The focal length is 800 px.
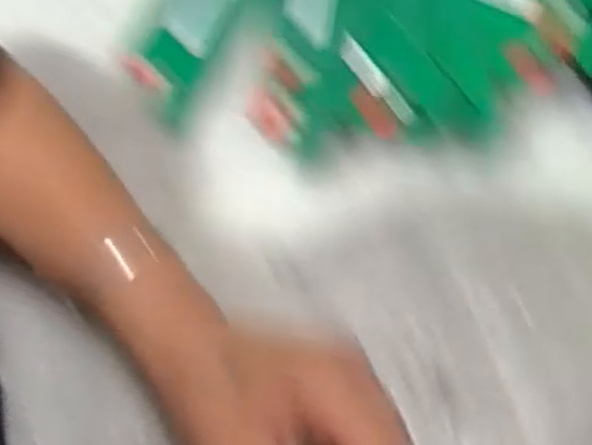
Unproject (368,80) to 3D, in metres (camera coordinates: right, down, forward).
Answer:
(0.038, -0.075, 0.418)

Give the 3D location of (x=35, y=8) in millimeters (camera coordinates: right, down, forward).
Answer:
(-153, -126, 465)

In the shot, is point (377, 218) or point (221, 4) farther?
point (221, 4)

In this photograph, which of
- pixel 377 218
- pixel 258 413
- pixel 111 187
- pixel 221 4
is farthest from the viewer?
pixel 221 4

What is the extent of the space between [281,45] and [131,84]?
0.09m

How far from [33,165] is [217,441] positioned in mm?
156

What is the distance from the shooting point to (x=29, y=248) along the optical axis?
0.37 metres

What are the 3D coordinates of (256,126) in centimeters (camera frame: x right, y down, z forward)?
(-2.2, -5.2, 43.0)

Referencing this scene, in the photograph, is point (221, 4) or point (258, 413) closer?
point (258, 413)

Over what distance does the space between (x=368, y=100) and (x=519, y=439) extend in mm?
183

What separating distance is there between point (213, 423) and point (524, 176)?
8.24 inches

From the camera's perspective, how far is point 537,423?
1.266 feet

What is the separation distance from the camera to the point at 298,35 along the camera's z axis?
441 millimetres

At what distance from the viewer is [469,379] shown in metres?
0.39

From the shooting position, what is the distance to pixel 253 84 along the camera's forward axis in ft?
1.42

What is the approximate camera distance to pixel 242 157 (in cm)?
43.2

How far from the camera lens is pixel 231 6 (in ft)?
1.52

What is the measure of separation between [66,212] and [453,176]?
0.20 meters

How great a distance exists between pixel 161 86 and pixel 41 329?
0.14 m

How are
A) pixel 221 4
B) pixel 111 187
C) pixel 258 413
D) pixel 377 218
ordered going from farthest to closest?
pixel 221 4, pixel 377 218, pixel 111 187, pixel 258 413

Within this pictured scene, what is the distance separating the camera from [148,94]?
0.45 meters

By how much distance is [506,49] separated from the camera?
41.6cm
